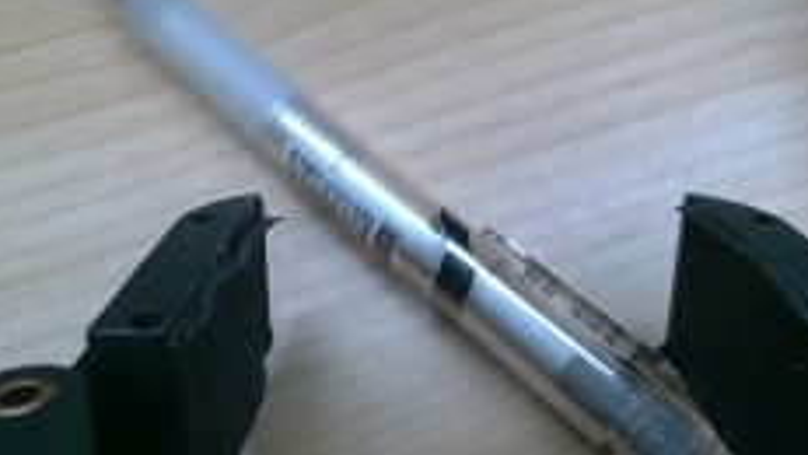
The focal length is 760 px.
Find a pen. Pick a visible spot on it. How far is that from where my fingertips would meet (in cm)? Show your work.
Where the fingertips would meet: at (463, 257), depth: about 11.4 cm
Pen: at (603, 376), depth: about 9.5 cm
Ahead = object depth - fingertip depth = 9.5 - 11.4 = -1.9 cm
Right of the fingertips: about 1.6 cm
Down from the fingertips: about 1.4 cm
Straight-line distance = sqrt(ahead^2 + right^2 + down^2) = sqrt((-1.9)^2 + 1.6^2 + 1.4^2) = 2.9 cm
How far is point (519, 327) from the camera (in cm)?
10.4
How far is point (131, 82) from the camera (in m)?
0.137
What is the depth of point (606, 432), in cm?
10.0
